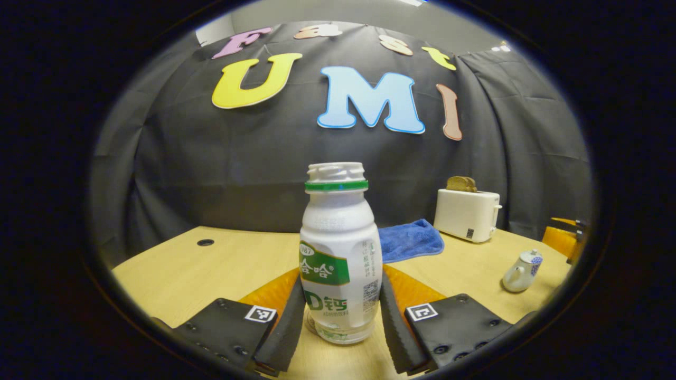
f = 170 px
Operator: Measure the straight-line distance from point x=313, y=278 to the bottle located at x=340, y=253.
1: 1.7 inches
2: 1.1 inches
Robot: 2: 1.1 inches
Operator: What is the distance between point x=341, y=149 and point x=416, y=171, measured point to point?
1: 18.4 inches
2: 9.4 inches
Robot: 2: 9.4 inches
Operator: Which is more close to camera, point x=341, y=149 or the bottle located at x=340, y=253?
1: the bottle located at x=340, y=253
2: point x=341, y=149
Robot: 1: the bottle located at x=340, y=253
Operator: Please tell me the depth of point x=441, y=83 as seen from the camera.
1: 36.3 inches
2: 19.8 inches
Robot: 2: 19.8 inches
Operator: What's the depth of point x=401, y=220 in this frame?
1: 13.4 inches
2: 27.9 inches
3: 40.3 inches
4: 19.4 inches
Robot: 4: 19.4 inches
Operator: am i right that point x=313, y=278 is further from camera than point x=416, y=171
1: Yes
2: No
Robot: 2: No
